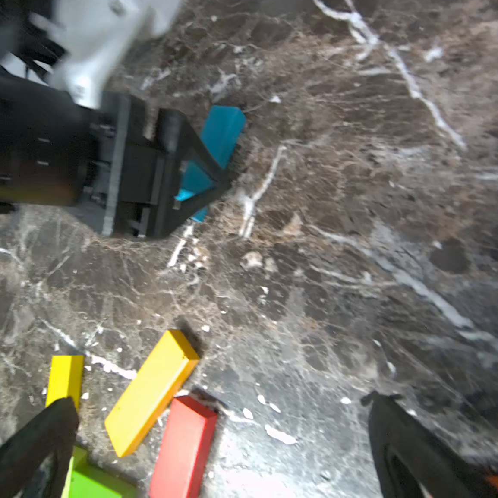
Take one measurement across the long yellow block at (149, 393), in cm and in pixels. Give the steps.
Actual span ≈ 9.4 cm
Edges: (113, 446), (187, 339)
Span in the image = √((187 - 113)² + (446 - 339)²) = 130 px
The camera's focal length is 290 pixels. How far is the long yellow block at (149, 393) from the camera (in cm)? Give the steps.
Distance = focal length · actual span / span in the image = 290 · 9.4 / 130 = 21.0 cm
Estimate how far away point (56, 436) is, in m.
0.084
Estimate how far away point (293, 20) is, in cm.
24.0
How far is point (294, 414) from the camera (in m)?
0.171
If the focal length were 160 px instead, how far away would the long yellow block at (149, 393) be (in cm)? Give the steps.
Distance = focal length · actual span / span in the image = 160 · 9.4 / 130 = 11.6 cm
